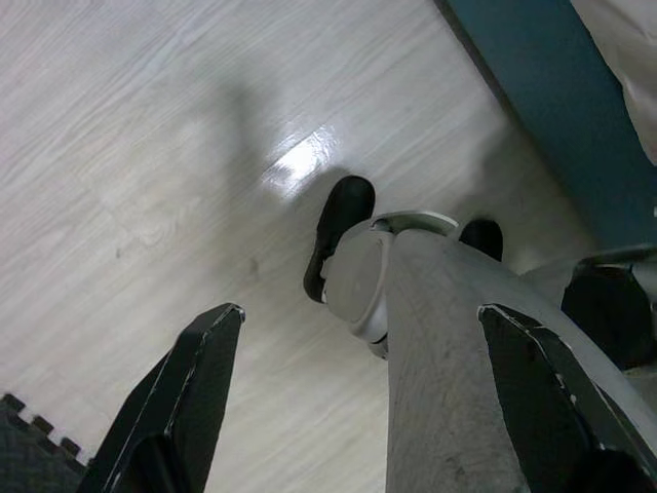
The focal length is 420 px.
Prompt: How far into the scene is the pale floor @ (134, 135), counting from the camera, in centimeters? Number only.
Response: 55.6

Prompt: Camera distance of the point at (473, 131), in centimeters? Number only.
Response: 60.4

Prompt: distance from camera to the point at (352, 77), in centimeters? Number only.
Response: 57.6

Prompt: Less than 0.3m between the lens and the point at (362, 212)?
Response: No.

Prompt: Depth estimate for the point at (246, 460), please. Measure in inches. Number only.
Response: 26.9

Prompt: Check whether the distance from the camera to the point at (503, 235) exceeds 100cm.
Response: No.

